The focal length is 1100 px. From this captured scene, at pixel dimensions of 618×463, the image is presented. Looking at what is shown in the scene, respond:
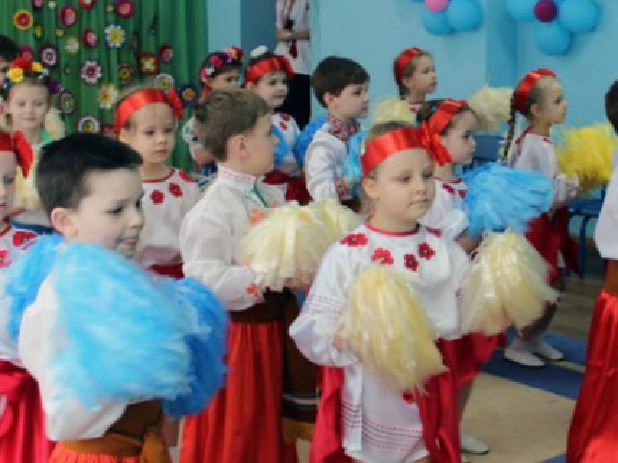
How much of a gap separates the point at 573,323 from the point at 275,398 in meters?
3.03

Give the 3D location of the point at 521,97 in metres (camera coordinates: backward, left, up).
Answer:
(-4.78, -0.93, 0.59)

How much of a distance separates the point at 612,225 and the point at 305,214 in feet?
3.74

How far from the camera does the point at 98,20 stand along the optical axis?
9984 mm

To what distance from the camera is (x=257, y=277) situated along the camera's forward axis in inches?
114

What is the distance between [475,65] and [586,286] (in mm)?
1976

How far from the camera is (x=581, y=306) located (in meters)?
6.22

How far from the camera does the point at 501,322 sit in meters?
2.88

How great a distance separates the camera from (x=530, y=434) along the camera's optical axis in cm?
434

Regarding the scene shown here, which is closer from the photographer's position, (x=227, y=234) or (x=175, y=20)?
(x=227, y=234)

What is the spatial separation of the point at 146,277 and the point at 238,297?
2.98ft

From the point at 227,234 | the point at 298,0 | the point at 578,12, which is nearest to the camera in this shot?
the point at 227,234

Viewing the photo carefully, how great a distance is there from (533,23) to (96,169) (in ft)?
20.0

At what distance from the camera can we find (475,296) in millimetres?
2845

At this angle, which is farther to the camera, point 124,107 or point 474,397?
point 474,397

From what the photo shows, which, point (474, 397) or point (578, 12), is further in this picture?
point (578, 12)

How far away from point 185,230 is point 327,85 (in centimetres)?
197

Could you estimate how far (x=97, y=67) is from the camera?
9.97m

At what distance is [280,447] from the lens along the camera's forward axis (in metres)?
3.30

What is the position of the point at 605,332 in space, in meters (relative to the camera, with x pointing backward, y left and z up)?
(-3.57, -0.96, -0.33)

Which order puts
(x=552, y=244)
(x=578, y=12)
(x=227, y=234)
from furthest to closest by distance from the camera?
(x=578, y=12)
(x=552, y=244)
(x=227, y=234)

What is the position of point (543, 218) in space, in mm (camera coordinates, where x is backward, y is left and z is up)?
(-4980, -1064, 59)

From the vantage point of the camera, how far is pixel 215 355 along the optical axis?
2.29 m
